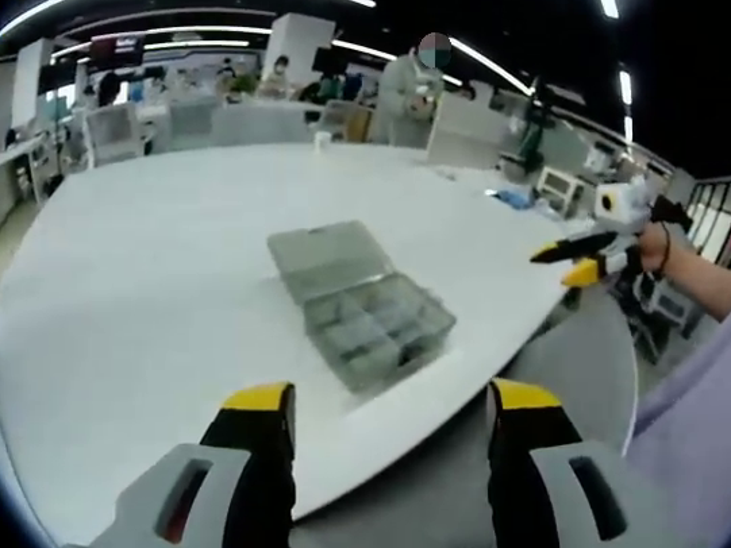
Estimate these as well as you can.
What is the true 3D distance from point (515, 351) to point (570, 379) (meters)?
0.140 m.
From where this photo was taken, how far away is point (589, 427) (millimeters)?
167 mm.
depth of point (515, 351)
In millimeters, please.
389 mm.
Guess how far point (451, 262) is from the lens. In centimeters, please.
57.5 cm.
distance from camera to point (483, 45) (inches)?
135.2 in.
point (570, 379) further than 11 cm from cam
Yes.
